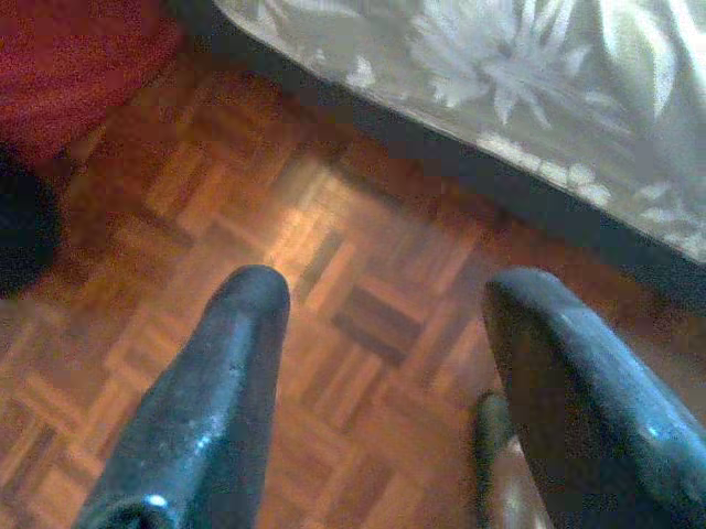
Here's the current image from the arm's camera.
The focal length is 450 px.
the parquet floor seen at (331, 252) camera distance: 0.687 m
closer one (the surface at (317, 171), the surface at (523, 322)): the surface at (523, 322)
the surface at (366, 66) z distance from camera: 0.448 m
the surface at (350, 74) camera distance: 0.467 m
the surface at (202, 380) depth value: 0.061 m
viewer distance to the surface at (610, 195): 0.410 m
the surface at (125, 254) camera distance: 0.751 m
